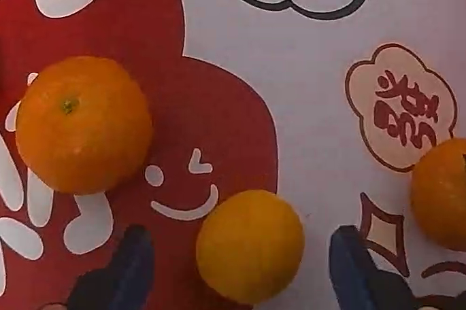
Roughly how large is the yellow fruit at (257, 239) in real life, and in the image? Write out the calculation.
True size ~ 3.4 cm
Endpoints: (210, 287), (290, 207)
Size in pixels = sqrt((290 - 210)**2 + (287 - 207)**2) = 113 px
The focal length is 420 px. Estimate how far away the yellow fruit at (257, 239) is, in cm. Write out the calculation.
Distance from the camera = focal length * true size / size in pixels = 420 * 3.4 / 113 = 12.6 cm
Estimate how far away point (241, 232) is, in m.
0.117
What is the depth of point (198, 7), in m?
0.169
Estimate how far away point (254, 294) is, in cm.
11.9
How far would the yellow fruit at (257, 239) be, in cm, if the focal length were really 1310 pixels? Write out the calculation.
Distance from the camera = focal length * true size / size in pixels = 1310 * 3.4 / 113 = 39.4 cm
